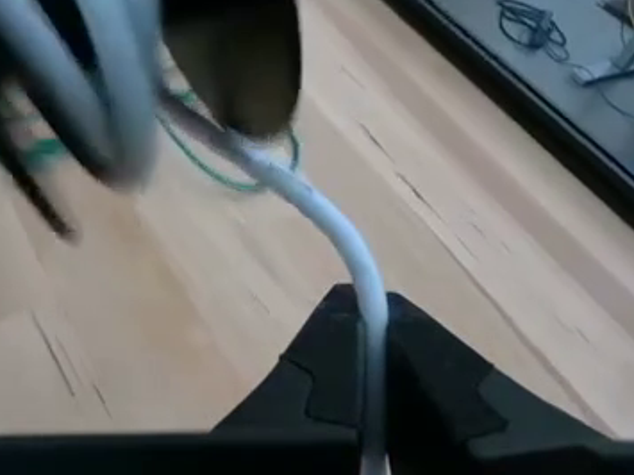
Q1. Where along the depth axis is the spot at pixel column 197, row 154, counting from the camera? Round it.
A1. 28 centimetres.

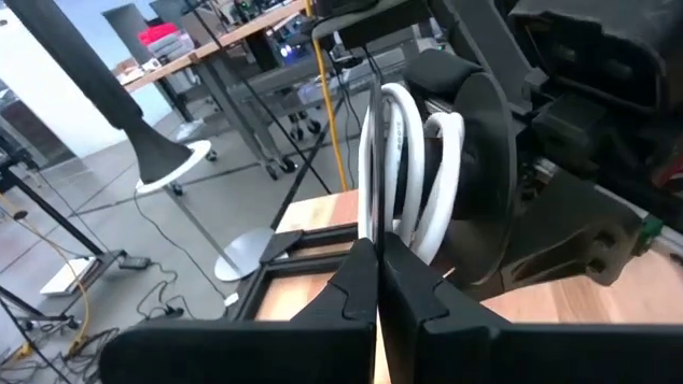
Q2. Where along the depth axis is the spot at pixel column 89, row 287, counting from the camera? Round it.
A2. 242 centimetres.

